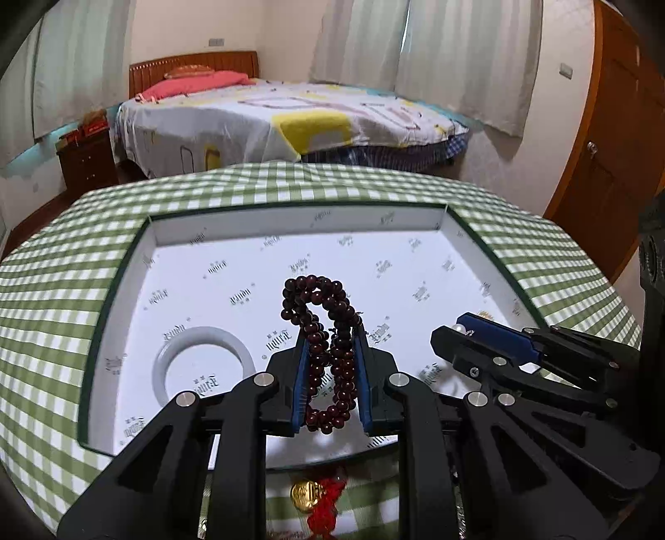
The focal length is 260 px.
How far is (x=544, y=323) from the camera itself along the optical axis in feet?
0.52

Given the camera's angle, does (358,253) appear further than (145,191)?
No

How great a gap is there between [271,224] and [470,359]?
0.20 metres

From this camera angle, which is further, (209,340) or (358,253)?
(358,253)

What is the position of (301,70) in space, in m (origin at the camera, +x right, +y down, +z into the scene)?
(-0.282, -1.792, 1.802)

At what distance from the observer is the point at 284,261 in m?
0.22

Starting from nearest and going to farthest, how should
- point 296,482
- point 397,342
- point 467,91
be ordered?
point 296,482
point 397,342
point 467,91

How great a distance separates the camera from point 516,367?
87mm

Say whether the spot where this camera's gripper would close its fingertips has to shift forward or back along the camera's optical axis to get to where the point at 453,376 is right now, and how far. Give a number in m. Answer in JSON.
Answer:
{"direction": "forward", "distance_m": 0.027}

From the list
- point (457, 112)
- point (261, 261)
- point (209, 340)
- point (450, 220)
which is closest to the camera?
point (209, 340)

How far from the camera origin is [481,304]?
0.21 meters

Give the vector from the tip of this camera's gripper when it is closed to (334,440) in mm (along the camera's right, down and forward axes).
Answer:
(1, 62, -9)

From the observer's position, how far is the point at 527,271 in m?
0.27

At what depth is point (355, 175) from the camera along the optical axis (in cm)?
44.5

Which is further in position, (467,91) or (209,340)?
(467,91)

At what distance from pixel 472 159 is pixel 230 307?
175.0 cm

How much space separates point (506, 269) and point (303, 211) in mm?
205

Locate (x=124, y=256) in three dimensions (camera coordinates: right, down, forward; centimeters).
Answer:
(-16.9, -1.0, 15.7)

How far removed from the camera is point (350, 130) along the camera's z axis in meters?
0.55

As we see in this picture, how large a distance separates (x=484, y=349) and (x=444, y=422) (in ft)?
0.21

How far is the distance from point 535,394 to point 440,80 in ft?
5.74

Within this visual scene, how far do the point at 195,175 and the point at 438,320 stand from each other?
0.39m

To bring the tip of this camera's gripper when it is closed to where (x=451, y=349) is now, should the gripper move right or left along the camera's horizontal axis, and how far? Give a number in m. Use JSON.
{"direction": "right", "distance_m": 0.066}

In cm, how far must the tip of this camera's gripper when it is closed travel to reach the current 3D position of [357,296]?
7.7

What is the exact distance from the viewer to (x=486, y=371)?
0.10 meters

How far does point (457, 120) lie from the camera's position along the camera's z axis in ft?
4.22

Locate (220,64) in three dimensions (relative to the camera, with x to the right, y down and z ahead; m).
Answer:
(-1.094, -1.986, 1.723)
